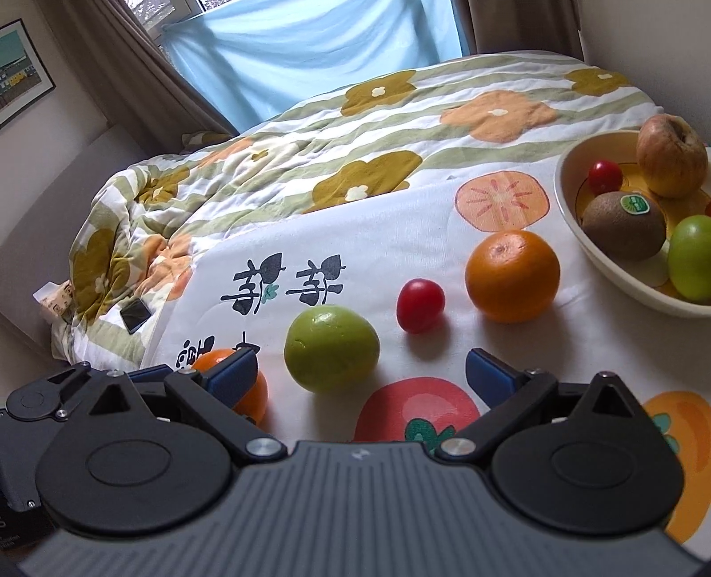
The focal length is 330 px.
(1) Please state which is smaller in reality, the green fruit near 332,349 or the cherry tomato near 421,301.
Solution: cherry tomato
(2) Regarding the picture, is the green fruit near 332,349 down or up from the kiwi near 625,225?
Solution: down
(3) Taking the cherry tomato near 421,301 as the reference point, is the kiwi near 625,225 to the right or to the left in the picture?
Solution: right
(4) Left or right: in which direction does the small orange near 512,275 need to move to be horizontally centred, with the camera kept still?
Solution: left
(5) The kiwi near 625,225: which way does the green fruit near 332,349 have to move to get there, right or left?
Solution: right
